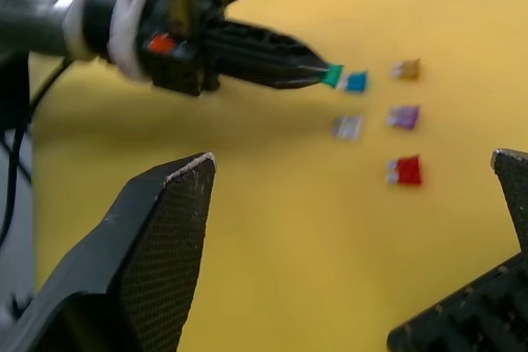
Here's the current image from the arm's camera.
Q: To spot the small translucent fuse @ (405, 168) near the beginning of an edge-to-edge sweep of the photo, should the sweep begin at the left or right edge?
A: right
Q: Measured horizontally, which side edge of the photo is a longer distance from the small translucent fuse @ (405, 168): right or left?
A: left
